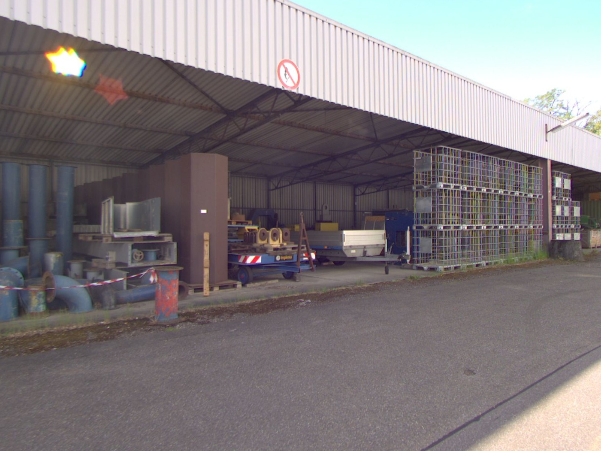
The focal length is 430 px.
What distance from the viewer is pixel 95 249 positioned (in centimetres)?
935

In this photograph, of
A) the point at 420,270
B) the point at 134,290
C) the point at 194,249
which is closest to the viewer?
the point at 134,290

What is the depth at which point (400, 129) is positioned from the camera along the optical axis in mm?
18102

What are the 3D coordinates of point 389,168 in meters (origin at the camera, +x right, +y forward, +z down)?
(5.54, 26.39, -3.42)

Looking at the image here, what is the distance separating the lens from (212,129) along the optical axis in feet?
50.0

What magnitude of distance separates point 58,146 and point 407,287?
589 inches

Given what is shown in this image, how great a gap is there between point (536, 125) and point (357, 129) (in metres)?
6.83

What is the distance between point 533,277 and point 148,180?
9.90 meters

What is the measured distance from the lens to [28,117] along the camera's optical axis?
1379cm

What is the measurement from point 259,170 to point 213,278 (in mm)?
16417

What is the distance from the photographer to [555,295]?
837cm

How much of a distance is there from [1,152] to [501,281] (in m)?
18.6

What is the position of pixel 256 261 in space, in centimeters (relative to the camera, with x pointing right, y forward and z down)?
(-93, 899, 72)

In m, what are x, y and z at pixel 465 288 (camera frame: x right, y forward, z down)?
(3.54, 9.09, 1.30)

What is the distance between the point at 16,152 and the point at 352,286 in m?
15.5

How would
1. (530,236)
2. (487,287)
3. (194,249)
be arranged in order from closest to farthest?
(194,249) → (487,287) → (530,236)

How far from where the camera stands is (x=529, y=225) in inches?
622

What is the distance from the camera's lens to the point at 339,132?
17.4 meters

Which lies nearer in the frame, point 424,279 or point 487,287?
point 487,287

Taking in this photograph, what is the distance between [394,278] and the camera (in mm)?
10229

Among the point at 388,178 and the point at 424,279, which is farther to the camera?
the point at 388,178

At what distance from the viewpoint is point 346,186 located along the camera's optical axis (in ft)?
97.9

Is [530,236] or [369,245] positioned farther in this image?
[530,236]
